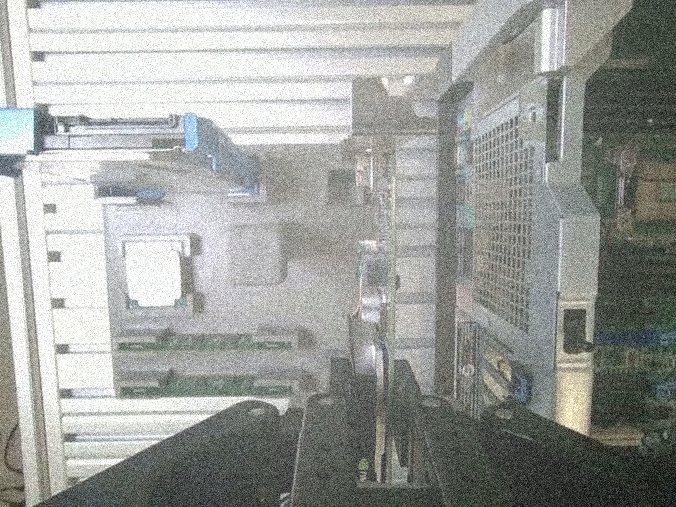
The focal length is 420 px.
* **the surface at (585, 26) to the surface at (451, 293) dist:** 208 mm
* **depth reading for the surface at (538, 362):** 198 mm
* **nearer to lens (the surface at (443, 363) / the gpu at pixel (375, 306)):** the gpu at pixel (375, 306)
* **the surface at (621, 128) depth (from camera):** 317 mm
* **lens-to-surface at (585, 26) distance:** 170 mm
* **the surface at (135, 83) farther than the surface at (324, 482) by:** 261 mm
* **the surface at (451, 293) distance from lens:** 336 mm
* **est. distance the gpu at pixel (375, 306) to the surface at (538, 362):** 101 mm
